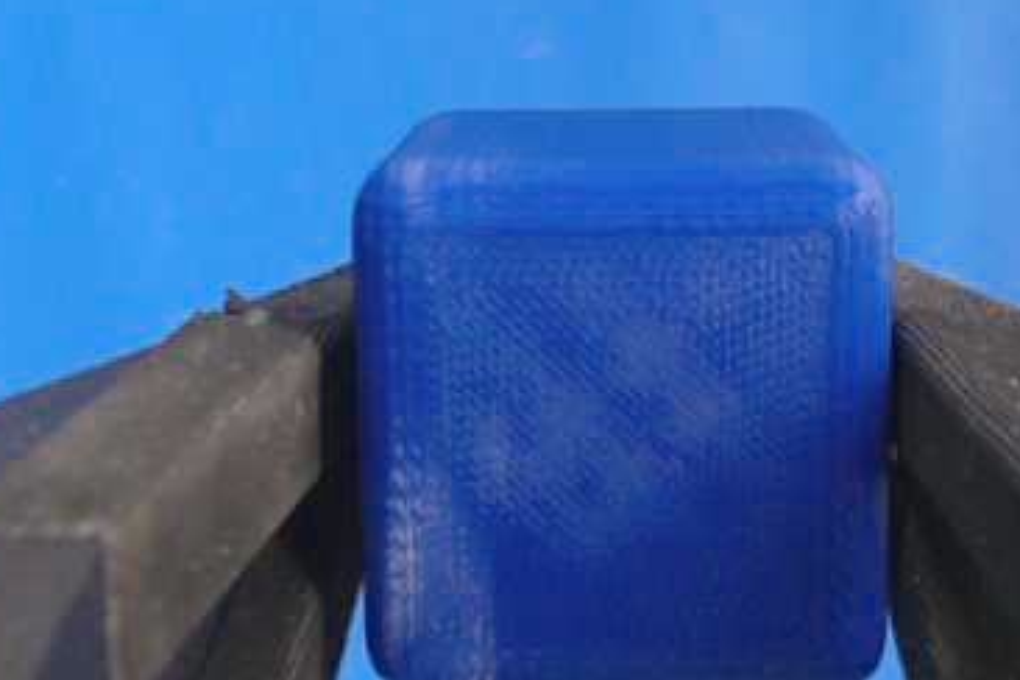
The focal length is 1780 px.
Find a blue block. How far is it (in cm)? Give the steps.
Position in the image: (622, 405)
Endpoints: (362, 405), (891, 398)
Size in the image = sqrt((891 - 362)^2 + (405 - 398)^2) = 529 px
True size ≈ 3.8 cm
Distance = focal length * true size / size in the image = 1780 * 3.8 / 529 = 12.8 cm
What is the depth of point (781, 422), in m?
0.128
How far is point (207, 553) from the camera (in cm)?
10.7
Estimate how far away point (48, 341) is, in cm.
35.6
